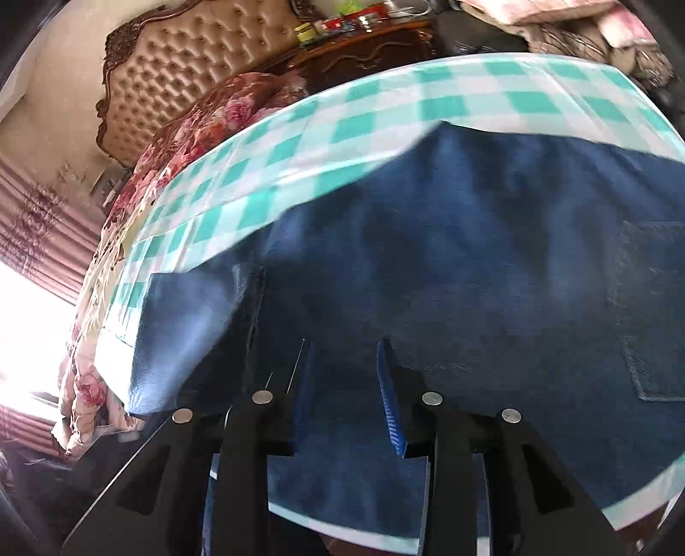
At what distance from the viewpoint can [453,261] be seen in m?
0.15

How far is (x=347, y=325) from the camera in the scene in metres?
0.17

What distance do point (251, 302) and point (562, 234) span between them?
0.764ft

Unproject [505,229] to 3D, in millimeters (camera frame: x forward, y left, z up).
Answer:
(141, -101, 34)

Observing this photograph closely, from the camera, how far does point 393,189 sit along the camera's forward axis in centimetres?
19.1

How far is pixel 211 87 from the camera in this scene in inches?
44.32

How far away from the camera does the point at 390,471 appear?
12.3 centimetres

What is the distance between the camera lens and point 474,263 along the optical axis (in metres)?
0.14

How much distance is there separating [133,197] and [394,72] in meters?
1.44

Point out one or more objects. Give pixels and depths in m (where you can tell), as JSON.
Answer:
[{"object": "headboard", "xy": [180, 64]}, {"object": "paler folded leg portion", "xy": [180, 334]}, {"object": "pants", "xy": [471, 278], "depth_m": 0.143}, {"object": "back pocket", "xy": [655, 308]}, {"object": "floral red bedspread", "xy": [223, 115], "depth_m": 0.799}]

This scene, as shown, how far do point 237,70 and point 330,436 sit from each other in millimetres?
1674

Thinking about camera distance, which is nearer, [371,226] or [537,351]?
[537,351]

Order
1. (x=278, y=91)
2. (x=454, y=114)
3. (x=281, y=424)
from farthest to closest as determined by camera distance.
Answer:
(x=278, y=91) > (x=454, y=114) > (x=281, y=424)

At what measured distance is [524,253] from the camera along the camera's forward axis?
0.431 feet

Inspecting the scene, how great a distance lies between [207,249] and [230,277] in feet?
0.43

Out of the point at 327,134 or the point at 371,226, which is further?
the point at 327,134

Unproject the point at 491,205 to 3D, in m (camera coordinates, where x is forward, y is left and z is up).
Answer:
(0.149, -0.096, 0.052)

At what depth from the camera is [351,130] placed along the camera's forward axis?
28.5cm
